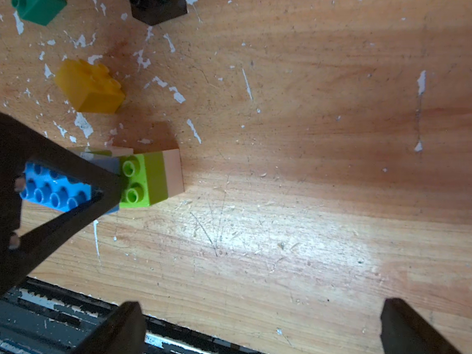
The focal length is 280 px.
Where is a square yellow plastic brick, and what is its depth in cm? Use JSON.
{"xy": [93, 91], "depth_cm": 19.3}
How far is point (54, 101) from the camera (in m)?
0.25
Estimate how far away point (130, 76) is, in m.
0.22
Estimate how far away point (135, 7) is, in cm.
18.9
